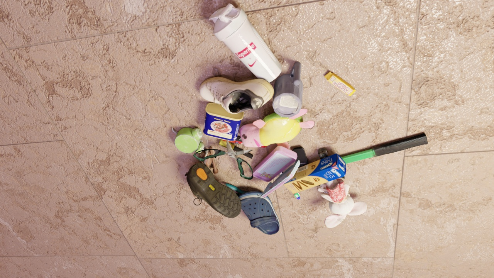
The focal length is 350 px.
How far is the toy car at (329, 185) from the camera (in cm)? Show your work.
Edge pixels: (318, 186), (349, 187)
Actual size ≈ 10.5 cm
Size in pixels = √((349 − 318)² + (187 − 186)²) = 31 px
Distance from the camera = focal length × actual size ÷ size in pixels = 350 × 10.5 ÷ 31 = 118.5 cm
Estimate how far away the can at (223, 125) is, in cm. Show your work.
Edge pixels: (205, 108), (242, 119)
Actual size ≈ 12.0 cm
Size in pixels = √((242 − 205)² + (119 − 108)²) = 39 px
Distance from the camera = focal length × actual size ÷ size in pixels = 350 × 12.0 ÷ 39 = 107.7 cm
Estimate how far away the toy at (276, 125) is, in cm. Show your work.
Edge pixels: (240, 137), (313, 121)
Actual size ≈ 22.8 cm
Size in pixels = √((313 − 240)² + (137 − 121)²) = 75 px
Distance from the camera = focal length × actual size ÷ size in pixels = 350 × 22.8 ÷ 75 = 106.4 cm
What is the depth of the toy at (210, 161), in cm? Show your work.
Edge pixels: (204, 152), (218, 172)
Actual size ≈ 8.6 cm
Size in pixels = √((218 − 204)² + (172 − 152)²) = 24 px
Distance from the camera = focal length × actual size ÷ size in pixels = 350 × 8.6 ÷ 24 = 125.4 cm
